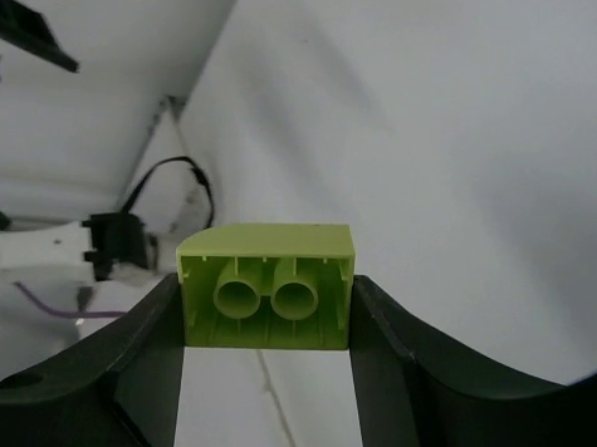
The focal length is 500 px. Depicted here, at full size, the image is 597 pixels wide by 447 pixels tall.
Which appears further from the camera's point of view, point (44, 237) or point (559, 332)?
point (44, 237)

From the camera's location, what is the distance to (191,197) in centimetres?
73.7

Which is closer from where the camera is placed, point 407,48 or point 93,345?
point 93,345

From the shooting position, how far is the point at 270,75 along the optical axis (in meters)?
0.619

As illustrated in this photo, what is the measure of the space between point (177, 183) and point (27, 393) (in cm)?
75.2

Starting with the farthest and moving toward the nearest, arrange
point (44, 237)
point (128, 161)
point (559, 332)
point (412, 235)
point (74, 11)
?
point (128, 161), point (74, 11), point (44, 237), point (412, 235), point (559, 332)

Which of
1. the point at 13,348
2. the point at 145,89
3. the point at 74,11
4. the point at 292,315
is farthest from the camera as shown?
the point at 13,348

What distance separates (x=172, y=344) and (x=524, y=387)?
3.04 inches

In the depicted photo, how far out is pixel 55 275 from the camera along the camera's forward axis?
58.6 centimetres

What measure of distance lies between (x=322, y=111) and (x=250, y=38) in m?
0.207

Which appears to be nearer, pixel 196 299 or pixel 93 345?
pixel 93 345

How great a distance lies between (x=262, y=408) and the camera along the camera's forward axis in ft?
1.865

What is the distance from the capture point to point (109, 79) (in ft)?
2.720

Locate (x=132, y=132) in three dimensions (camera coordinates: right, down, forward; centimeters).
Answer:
(-31.8, -17.4, 92.9)

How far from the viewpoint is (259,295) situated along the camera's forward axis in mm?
129

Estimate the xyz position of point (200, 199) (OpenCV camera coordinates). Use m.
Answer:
(-0.145, -0.036, 0.726)

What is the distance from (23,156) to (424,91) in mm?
761

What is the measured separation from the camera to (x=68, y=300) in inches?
45.80

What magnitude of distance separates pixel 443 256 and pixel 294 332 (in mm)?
290

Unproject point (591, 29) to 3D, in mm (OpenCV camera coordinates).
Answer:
(193, -128, 328)

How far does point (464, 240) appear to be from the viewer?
38.9cm

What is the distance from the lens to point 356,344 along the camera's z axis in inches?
5.01

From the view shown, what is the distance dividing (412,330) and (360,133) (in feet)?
1.331
